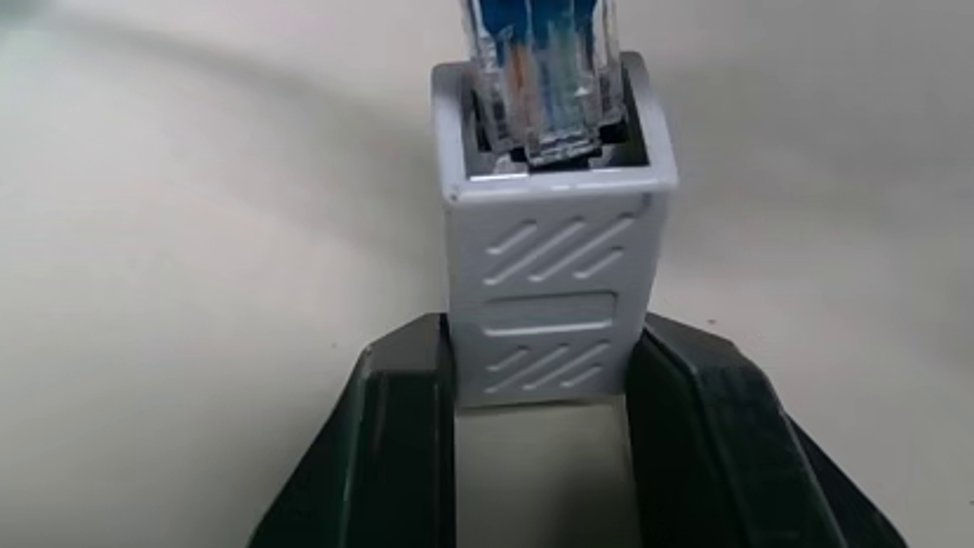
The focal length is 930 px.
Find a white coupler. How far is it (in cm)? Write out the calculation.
Position in the image: (549, 259)
Edge pixels: (446, 237), (664, 222)
Apparent size = √((664 − 446)² + (237 − 222)²) = 219 px
Real size ≈ 1.9 cm
Depth = focal length × real size / apparent size = 930 × 1.9 / 219 = 8.1 cm
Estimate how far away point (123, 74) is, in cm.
16.2
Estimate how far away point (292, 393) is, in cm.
11.1
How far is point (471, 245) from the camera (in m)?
0.083
